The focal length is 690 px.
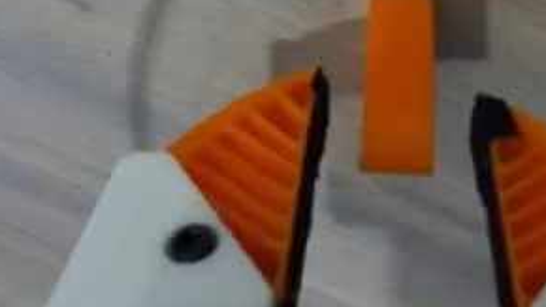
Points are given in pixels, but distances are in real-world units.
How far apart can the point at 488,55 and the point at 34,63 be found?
0.17 m

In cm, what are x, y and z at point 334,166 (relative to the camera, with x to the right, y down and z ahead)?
(2.5, 0.5, 27.6)

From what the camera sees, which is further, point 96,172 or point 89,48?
point 96,172

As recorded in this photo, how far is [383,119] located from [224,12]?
0.09 meters

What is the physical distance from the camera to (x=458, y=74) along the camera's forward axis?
0.826ft

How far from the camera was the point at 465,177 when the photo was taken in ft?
0.88

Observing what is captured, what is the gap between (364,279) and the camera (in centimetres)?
29.5

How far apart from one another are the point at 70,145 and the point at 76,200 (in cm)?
2.4

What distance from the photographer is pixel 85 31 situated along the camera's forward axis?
26.9cm

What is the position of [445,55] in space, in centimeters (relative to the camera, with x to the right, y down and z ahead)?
(6.4, -3.6, 25.0)

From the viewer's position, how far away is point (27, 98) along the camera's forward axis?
0.933ft

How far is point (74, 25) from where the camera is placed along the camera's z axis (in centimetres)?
26.9

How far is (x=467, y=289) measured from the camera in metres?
0.29

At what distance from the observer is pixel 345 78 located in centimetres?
26.0

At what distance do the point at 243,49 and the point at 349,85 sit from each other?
42 mm

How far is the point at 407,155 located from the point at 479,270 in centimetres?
12.1

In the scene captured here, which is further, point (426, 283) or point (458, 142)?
point (426, 283)

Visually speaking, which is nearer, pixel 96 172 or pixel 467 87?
pixel 467 87

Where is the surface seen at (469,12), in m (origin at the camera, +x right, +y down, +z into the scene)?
(0.072, -0.051, 0.242)

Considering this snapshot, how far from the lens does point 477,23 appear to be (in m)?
0.24

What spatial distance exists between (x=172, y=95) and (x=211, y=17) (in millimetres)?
35
